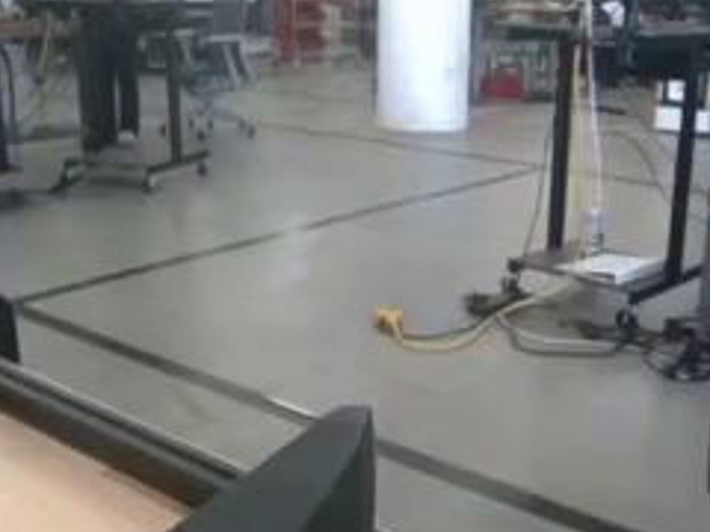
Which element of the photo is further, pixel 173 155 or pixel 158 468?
pixel 173 155

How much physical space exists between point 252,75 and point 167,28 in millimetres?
1025

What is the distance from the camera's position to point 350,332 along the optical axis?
10.653 feet

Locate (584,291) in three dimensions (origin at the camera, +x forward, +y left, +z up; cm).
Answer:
(355.6, -86.7, -9.5)

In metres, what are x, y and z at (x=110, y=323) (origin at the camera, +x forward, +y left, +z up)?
(3.347, 0.815, -0.197)

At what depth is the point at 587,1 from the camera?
10.183 ft

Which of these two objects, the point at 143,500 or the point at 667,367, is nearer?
the point at 143,500

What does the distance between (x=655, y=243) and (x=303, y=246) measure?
1489 millimetres

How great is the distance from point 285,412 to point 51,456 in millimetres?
2147

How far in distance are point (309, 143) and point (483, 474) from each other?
13.296 feet

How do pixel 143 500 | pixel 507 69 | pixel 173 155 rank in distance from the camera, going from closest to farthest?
pixel 143 500
pixel 173 155
pixel 507 69

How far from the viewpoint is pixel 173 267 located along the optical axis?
394.0 cm

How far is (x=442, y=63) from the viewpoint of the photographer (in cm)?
586.9

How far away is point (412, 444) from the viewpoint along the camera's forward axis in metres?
2.482

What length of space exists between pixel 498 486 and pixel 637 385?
75.4 cm

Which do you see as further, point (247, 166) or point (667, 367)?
point (247, 166)

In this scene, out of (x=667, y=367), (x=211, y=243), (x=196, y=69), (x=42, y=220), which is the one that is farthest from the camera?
(x=196, y=69)

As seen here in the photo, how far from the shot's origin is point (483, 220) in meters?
4.612

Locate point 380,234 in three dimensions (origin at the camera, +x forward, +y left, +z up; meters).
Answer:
(4.343, -0.123, 0.138)

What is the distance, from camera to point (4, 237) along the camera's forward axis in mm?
4376

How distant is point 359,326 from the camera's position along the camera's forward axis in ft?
10.848

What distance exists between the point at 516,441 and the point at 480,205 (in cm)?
249.1

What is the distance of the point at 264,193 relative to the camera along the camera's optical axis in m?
5.153
